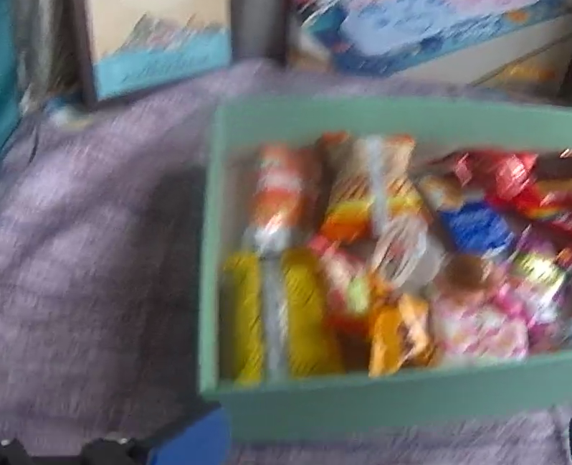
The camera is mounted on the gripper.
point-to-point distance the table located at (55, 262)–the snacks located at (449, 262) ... 25.7 cm
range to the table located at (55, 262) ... 33.3 cm
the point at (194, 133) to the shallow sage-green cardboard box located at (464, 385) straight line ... 31.7 cm
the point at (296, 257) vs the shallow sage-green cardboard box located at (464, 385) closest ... the shallow sage-green cardboard box located at (464, 385)
